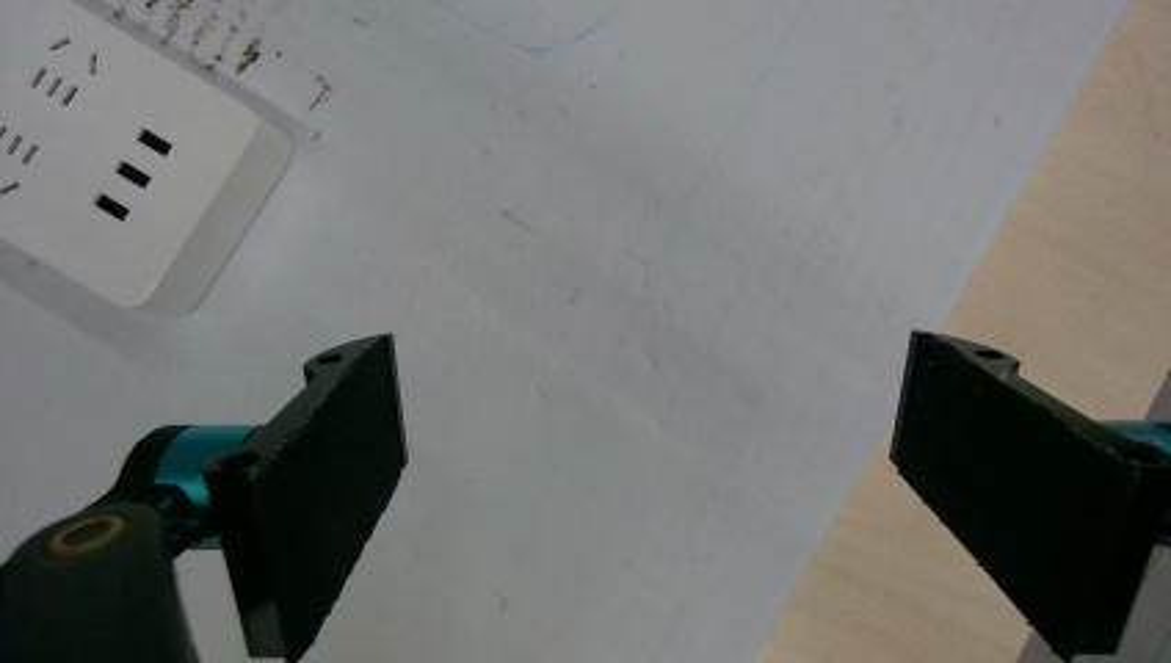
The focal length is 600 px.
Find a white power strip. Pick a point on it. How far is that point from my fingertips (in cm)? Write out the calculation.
Where the fingertips would meet: pixel (632, 365), depth ≈ 11.2 cm
White power strip: pixel (144, 161), depth ≈ 21.5 cm
Forward = object depth − fingertip depth = 21.5 − 11.2 = 10.3 cm
Right of the fingertips ≈ -16.8 cm
Down from the fingertips ≈ -6.8 cm
Total distance = √(forward² + right² + down²) = √(10.3² + (-16.8)² + (-6.8)²) = 20.8 cm
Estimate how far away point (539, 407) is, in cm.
24.6
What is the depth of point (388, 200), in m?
0.247
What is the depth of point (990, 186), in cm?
26.1
